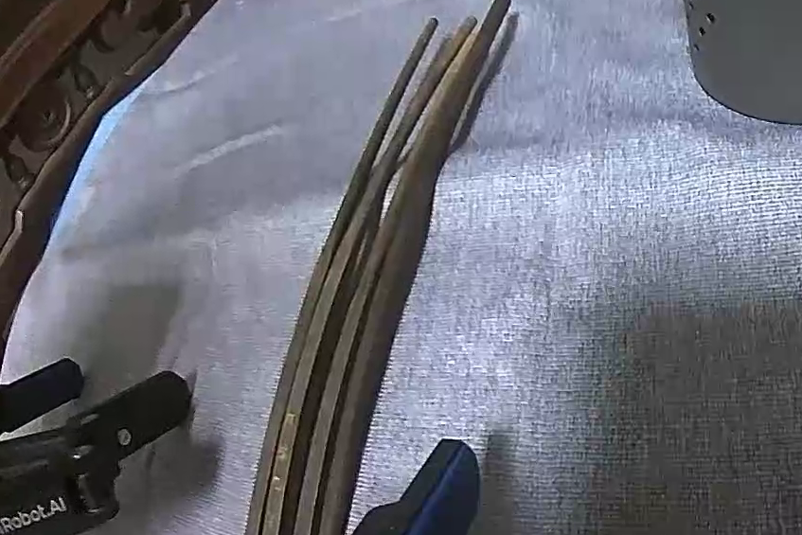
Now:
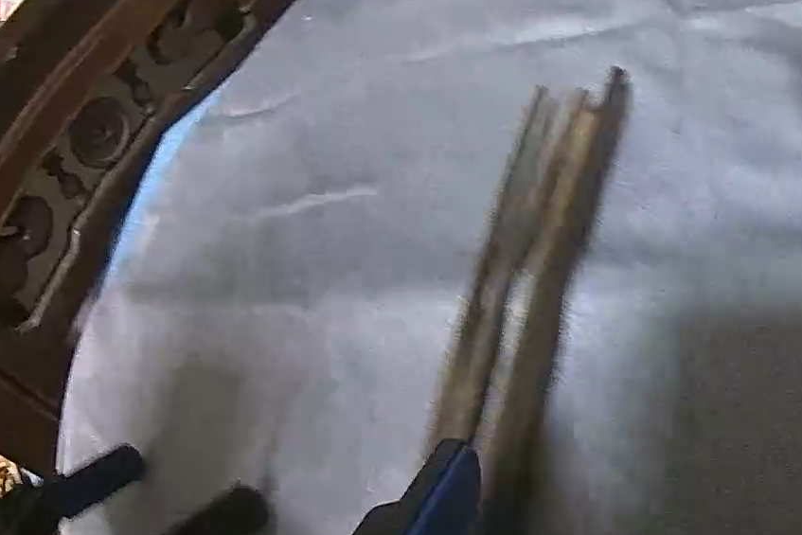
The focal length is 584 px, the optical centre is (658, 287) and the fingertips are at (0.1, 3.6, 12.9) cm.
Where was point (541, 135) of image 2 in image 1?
[430, 59]
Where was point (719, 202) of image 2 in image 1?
[589, 97]
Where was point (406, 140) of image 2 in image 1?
[320, 87]
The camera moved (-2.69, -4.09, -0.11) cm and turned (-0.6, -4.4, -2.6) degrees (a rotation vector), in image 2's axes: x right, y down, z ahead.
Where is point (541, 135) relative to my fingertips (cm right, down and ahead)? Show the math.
In image 1: (430, 59)
Lens distortion: too large to triangulate
Depth by eye ≈ 23.6 cm
Right of the camera ≈ -4.9 cm
Down from the camera ≈ -6.4 cm
Offset = (right, down, depth) - fingertips = (-4.9, -6.4, 23.6) - (0.1, 3.6, 12.9) = (-5.0, -10.0, 10.7) cm
Between the fingers? no
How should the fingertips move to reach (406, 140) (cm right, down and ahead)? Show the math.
In image 1: (320, 87)
Lens distortion: too large to triangulate
Depth by eye ≈ 25.7 cm
Right of the camera ≈ -12.2 cm
Down from the camera ≈ -7.1 cm
Offset = (right, down, depth) - fingertips = (-12.2, -7.1, 25.7) - (0.1, 3.6, 12.9) = (-12.3, -10.7, 12.8) cm
Between the fingers? no
